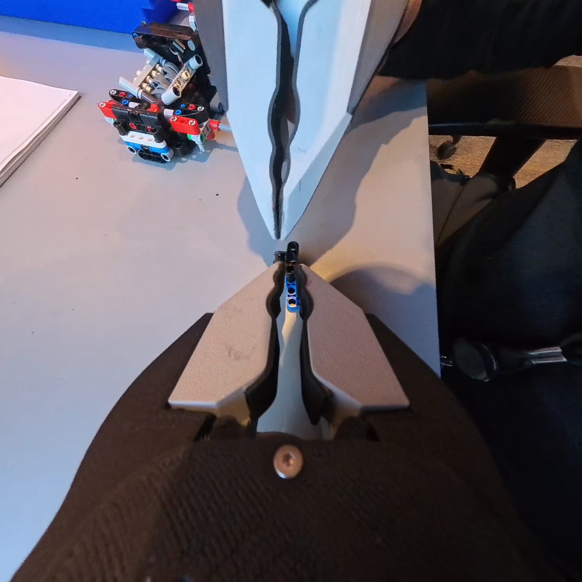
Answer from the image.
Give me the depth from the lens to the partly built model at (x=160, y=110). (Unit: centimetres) approx. 19.6 cm
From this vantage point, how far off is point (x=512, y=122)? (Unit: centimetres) approx. 25.6 cm
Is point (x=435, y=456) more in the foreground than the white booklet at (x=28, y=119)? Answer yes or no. yes
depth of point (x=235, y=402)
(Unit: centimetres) approx. 6.5 cm
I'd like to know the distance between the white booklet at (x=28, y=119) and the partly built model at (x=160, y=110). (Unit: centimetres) approx. 14.6 cm
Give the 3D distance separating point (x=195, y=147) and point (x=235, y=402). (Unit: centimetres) approx. 23.0 cm
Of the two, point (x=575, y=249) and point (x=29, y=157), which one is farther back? point (x=29, y=157)
